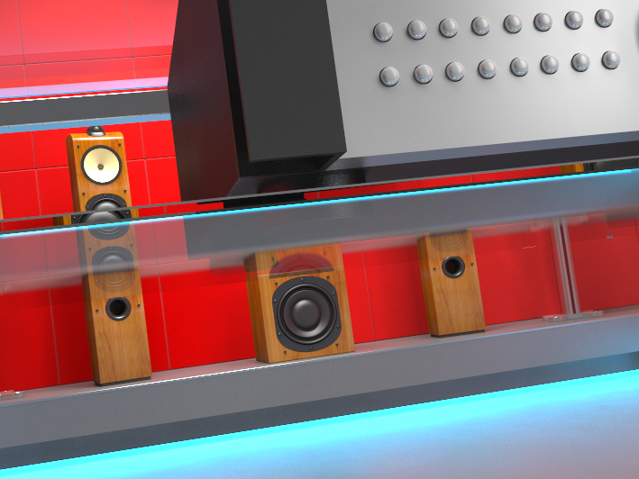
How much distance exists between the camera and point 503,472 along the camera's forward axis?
1.90 metres

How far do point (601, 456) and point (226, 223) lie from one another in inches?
73.4

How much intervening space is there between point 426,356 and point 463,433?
661 mm

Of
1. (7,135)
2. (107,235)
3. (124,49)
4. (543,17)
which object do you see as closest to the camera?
(107,235)

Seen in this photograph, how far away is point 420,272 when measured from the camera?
12.1 feet

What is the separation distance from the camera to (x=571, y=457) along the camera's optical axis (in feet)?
6.46

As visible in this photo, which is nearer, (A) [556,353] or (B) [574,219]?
(B) [574,219]

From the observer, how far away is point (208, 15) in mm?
369

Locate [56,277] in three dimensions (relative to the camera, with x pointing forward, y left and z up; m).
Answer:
(0.45, 0.15, -0.02)

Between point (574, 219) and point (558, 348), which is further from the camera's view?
point (558, 348)

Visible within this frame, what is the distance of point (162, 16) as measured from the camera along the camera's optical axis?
0.64 meters

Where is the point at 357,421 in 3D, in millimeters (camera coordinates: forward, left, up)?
(3011, -142, -690)

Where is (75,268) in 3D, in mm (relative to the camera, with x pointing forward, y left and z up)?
(412, 128, -15)

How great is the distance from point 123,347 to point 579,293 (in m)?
2.38

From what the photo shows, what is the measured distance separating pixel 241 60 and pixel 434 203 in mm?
99

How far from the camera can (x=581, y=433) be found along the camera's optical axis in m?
2.26

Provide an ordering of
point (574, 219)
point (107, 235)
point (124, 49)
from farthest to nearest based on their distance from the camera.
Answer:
point (124, 49) > point (574, 219) > point (107, 235)

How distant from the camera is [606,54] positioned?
35cm

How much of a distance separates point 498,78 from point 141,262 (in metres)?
0.21

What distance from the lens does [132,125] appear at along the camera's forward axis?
12.3 feet

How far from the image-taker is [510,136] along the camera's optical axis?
339 millimetres

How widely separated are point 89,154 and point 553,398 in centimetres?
202

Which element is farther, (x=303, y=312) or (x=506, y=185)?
(x=303, y=312)
